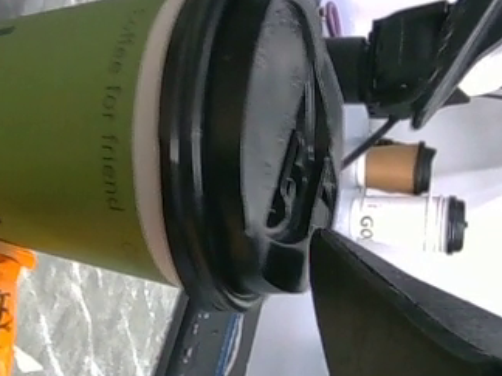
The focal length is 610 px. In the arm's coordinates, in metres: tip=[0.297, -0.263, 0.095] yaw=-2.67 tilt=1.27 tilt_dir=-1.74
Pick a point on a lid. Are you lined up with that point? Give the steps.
Lid: pixel (250, 116)
Going straight down, the gripper lands at: (139, 239)
Gap right in the picture ≈ -0.010 m, after correcting for the viewing angle (in raw pixels, the point is right of the landing spot)
Gap up in the picture ≈ 0.029 m
Picture right, in the arm's axes = (cos(yaw), sin(yaw)) = (cos(-2.67), sin(-2.67)) = (-0.891, -0.454)
Picture up, in the arm's axes = (-sin(yaw), cos(yaw)) = (0.454, -0.891)
Move = gap right * picture right + gap up * picture up = -0.010 * (-0.891, -0.454) + 0.029 * (0.454, -0.891) = (0.022, -0.021) m
New position = tip + move = (0.297, -0.263) + (0.022, -0.021) = (0.319, -0.284) m
Distance to move = sqrt(0.022^2 + (-0.021)^2) = 0.030 m
Lined up (within 0.02 m)? 0.030 >= 0.02, so no
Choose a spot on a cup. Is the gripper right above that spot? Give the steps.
Cup: pixel (146, 133)
Going straight down, the gripper lands at: (139, 239)
Gap right in the picture ≈ -0.020 m
Gap up in the picture ≈ 0.025 m
Picture right, in the arm's axes = (cos(yaw), sin(yaw)) = (cos(-2.67), sin(-2.67)) = (-0.891, -0.454)
Picture up, in the arm's axes = (-sin(yaw), cos(yaw)) = (0.454, -0.891)
Move = gap right * picture right + gap up * picture up = -0.020 * (-0.891, -0.454) + 0.025 * (0.454, -0.891) = (0.029, -0.013) m
New position = tip + move = (0.297, -0.263) + (0.029, -0.013) = (0.326, -0.276) m
Distance to move = sqrt(0.029^2 + (-0.013)^2) = 0.032 m
Lined up (within 0.02 m)? 0.032 >= 0.02, so no
